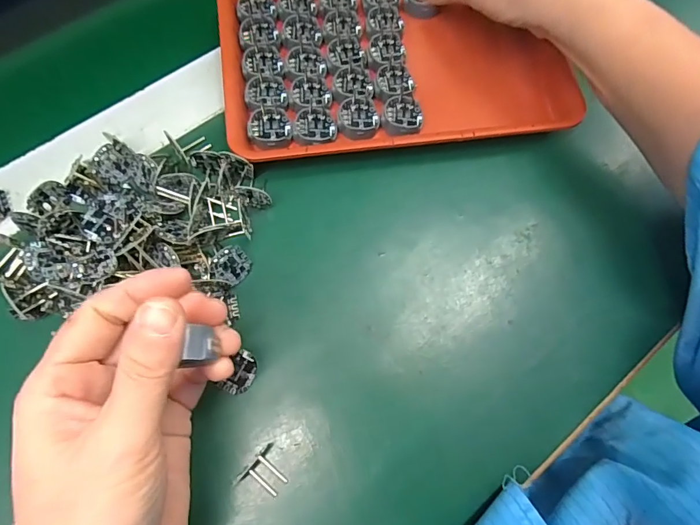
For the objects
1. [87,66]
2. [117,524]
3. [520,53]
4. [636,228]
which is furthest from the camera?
[87,66]

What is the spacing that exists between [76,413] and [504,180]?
274 mm

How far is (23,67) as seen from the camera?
617 mm

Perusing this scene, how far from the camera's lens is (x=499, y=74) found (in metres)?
0.316

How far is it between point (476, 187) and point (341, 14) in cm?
16.2

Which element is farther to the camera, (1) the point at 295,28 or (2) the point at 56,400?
(1) the point at 295,28

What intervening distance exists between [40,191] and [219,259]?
113 millimetres

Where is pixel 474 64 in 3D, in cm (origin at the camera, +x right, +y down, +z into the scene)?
(9.3, -14.8, 32.2)

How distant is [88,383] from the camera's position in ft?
0.536

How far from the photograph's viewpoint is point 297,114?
0.948ft

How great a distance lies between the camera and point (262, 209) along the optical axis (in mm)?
280

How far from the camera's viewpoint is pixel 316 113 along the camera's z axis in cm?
29.1

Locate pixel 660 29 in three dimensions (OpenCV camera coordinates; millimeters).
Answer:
(162, -122, 224)

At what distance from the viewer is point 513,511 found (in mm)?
204

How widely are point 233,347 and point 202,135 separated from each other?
0.572 ft

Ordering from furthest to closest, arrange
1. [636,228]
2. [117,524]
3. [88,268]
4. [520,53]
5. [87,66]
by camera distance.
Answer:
1. [87,66]
2. [520,53]
3. [636,228]
4. [88,268]
5. [117,524]

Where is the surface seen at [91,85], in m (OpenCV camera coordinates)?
(-0.420, -0.288, 0.699)

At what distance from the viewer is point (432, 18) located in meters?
0.330

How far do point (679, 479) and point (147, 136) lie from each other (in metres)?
0.346

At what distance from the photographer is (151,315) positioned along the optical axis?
0.145 m

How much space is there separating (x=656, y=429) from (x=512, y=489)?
0.075m

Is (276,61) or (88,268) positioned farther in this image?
(276,61)

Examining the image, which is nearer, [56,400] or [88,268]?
[56,400]
